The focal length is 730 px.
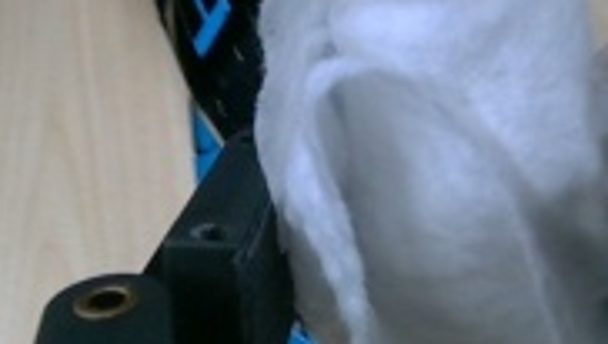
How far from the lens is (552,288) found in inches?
2.91

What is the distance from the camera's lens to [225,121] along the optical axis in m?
0.137

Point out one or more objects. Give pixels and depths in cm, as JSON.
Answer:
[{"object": "crumpled white wipe", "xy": [432, 135], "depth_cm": 6.8}]

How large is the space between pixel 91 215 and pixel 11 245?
2.5 cm

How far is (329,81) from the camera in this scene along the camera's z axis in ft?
0.223

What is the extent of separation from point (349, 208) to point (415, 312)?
13 mm

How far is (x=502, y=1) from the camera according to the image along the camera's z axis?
0.222 feet

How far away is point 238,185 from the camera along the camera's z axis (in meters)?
0.082

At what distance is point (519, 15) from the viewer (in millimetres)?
68

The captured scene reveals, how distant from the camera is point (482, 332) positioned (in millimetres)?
73

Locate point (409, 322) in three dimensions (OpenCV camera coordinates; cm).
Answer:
(1.1, 1.5, 7.4)

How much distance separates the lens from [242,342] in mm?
72

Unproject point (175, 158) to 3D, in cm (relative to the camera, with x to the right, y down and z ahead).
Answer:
(-3.0, -0.3, 17.9)

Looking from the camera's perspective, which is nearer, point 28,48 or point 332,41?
point 332,41

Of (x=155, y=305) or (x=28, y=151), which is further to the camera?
(x=28, y=151)

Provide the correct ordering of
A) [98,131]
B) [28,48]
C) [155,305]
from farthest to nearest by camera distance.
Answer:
1. [28,48]
2. [98,131]
3. [155,305]

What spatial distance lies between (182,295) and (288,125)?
0.76 inches

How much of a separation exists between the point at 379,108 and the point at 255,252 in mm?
18
